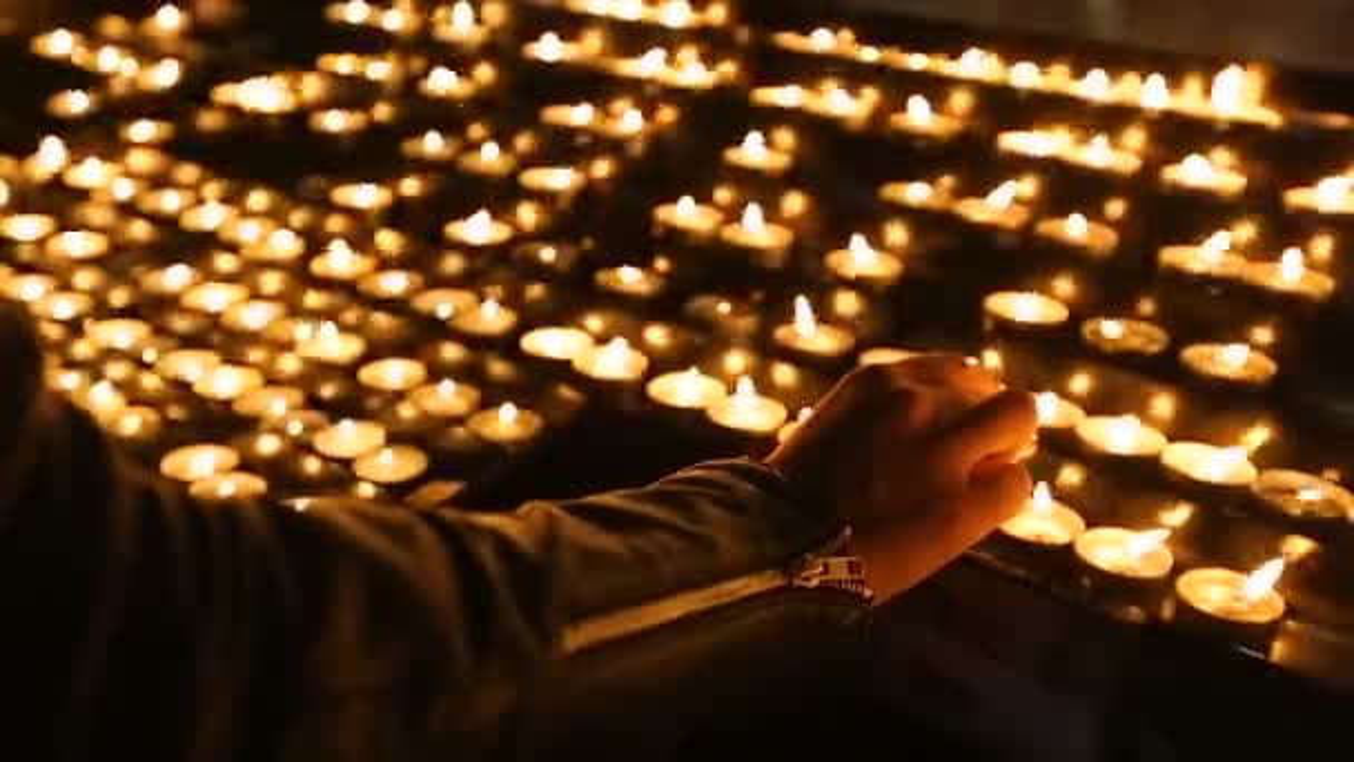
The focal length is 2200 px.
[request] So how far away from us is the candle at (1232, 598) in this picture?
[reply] 30.9 in
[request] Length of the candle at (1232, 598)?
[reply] 1.5 in
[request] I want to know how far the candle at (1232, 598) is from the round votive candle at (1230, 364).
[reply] 5.8 in
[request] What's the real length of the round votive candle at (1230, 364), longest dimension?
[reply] 1.6 in
